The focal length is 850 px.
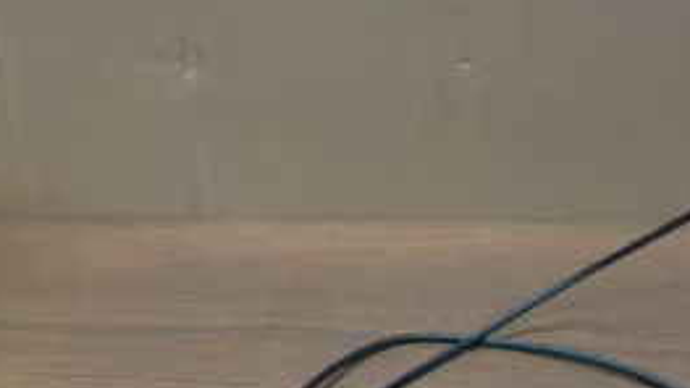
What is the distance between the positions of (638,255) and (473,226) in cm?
11.0

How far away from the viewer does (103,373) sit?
17.84 inches

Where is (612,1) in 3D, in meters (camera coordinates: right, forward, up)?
(0.168, 0.579, 0.122)

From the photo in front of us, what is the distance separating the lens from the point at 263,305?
0.52 metres

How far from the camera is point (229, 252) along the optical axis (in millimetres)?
596

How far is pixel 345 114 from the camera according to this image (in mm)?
616

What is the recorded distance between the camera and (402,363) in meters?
0.46

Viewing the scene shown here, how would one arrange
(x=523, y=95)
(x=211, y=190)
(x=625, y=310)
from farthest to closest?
(x=211, y=190), (x=523, y=95), (x=625, y=310)

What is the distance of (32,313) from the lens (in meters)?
0.52

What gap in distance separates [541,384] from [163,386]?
0.20 m

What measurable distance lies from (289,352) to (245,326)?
1.55 inches

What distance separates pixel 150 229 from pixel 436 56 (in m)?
0.24

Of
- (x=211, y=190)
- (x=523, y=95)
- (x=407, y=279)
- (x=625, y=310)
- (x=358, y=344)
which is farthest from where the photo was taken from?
(x=211, y=190)

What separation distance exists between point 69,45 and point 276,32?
154mm

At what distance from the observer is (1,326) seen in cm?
50.1

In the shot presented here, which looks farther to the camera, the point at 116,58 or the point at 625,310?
the point at 116,58

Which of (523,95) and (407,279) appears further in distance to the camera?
(523,95)

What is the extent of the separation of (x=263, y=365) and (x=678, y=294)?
252 mm

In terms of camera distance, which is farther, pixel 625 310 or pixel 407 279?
pixel 407 279

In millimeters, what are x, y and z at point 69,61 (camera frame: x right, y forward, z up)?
(-205, 618, 98)

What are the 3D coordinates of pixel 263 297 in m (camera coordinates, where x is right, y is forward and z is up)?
(-0.052, 0.532, -0.066)

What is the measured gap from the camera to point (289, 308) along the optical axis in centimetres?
51.7

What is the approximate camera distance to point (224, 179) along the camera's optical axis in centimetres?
63.9
